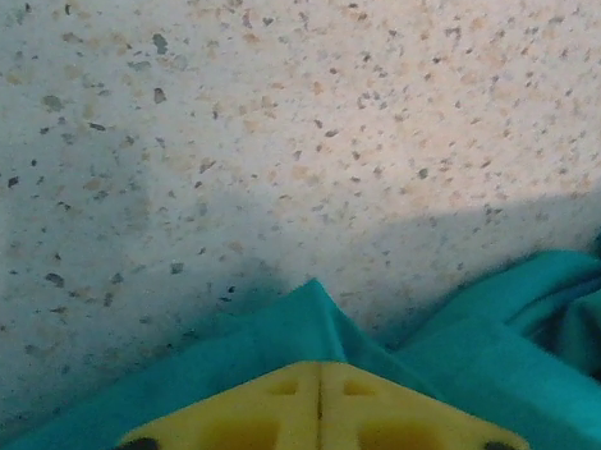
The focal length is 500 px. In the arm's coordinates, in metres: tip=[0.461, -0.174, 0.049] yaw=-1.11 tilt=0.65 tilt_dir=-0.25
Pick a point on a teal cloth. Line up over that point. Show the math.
Teal cloth: at (311, 311)
Going straight down, the gripper lands at: (257, 341)
Gap right in the picture ≈ 0.003 m
Gap up in the picture ≈ 0.012 m
Picture right, in the arm's axes = (cos(yaw), sin(yaw)) = (cos(-1.11), sin(-1.11)) = (0.445, -0.896)
Picture up, in the arm's axes = (-sin(yaw), cos(yaw)) = (0.896, 0.445)
Move = gap right × picture right + gap up × picture up = 0.003 × (0.445, -0.896) + 0.012 × (0.896, 0.445) = (0.012, 0.003) m
Goal = tip + move = (0.461, -0.174) + (0.012, 0.003) = (0.473, -0.171) m
Distance to move = √(0.012² + 0.003²) = 0.012 m
Lined up already (within 0.02 m)? 0.012 < 0.02, so yes
